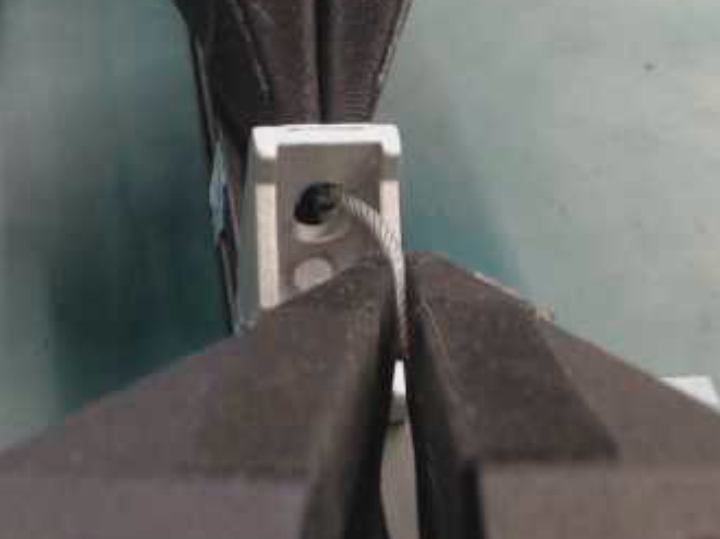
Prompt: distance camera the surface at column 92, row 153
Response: 10.2 inches

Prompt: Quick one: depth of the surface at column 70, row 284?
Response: 9.3 inches

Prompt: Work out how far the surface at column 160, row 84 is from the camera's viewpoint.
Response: 10.9 inches

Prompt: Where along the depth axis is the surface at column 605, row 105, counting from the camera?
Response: 11.4 inches

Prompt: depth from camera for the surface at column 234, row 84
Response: 7.0 inches

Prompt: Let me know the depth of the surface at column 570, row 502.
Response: 2.5 inches

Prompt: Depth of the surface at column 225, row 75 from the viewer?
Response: 7.0 inches

